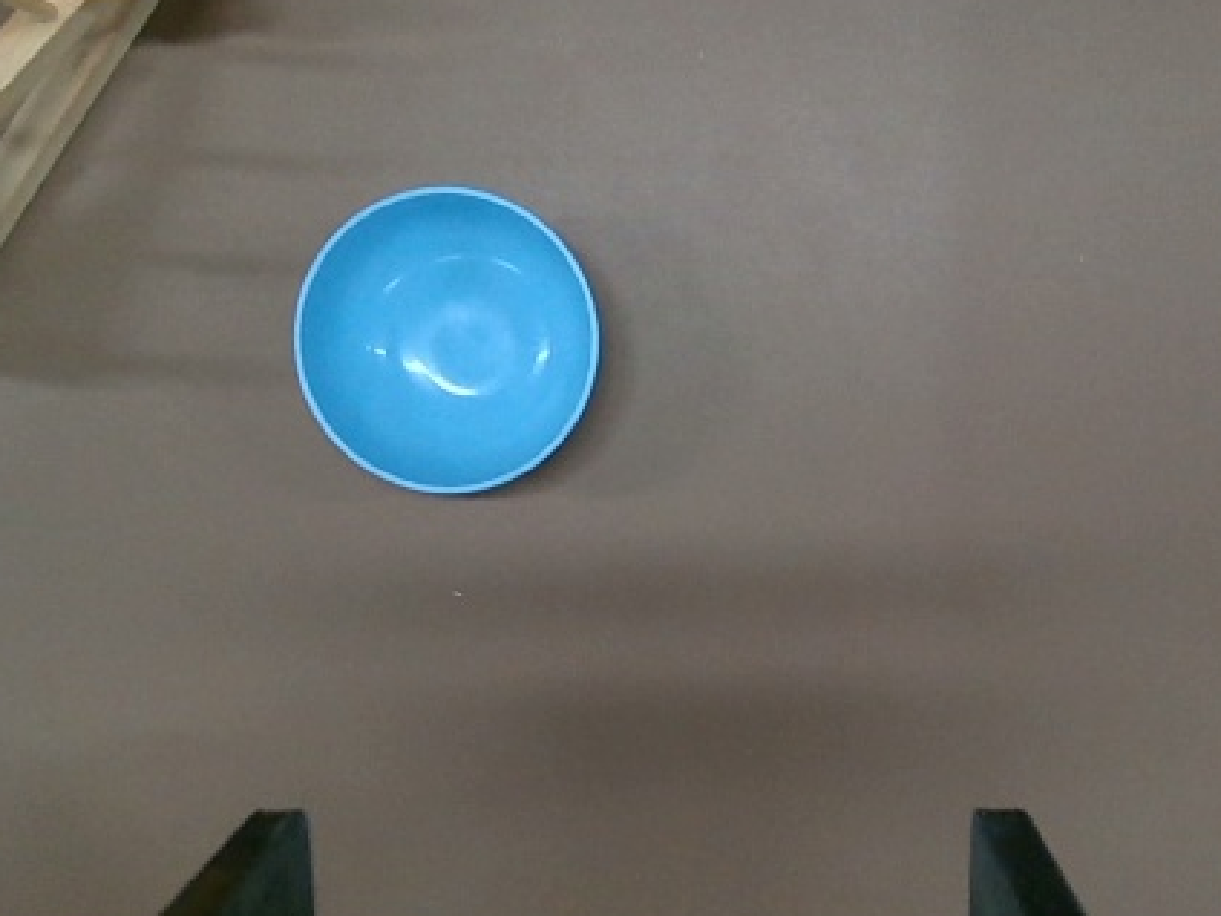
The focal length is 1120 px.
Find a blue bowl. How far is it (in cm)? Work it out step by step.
Pixel: (447, 312)
Opposite edges: (446, 188), (446, 491)
Apparent span = 491 - 188 = 303 px
Real span: about 13.7 cm
Depth = focal length * real span / apparent span = 1120 * 13.7 / 303 = 50.6 cm
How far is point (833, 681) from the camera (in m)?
0.554
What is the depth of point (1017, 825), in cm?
14.1
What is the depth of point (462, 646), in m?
0.554
